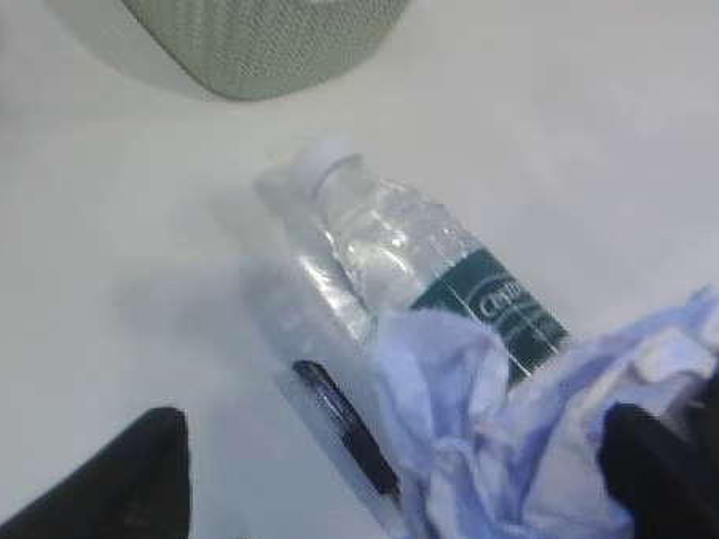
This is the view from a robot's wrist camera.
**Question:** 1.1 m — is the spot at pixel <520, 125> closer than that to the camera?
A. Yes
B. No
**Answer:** A

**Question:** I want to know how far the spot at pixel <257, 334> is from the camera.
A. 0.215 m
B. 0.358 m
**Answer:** B

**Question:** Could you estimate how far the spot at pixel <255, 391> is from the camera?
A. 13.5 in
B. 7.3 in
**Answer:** A

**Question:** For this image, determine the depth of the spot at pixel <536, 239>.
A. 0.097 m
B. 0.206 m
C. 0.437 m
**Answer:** C

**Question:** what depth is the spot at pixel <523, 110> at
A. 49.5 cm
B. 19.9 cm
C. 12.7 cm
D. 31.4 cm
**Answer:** A

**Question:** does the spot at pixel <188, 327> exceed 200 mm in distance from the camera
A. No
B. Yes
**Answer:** B

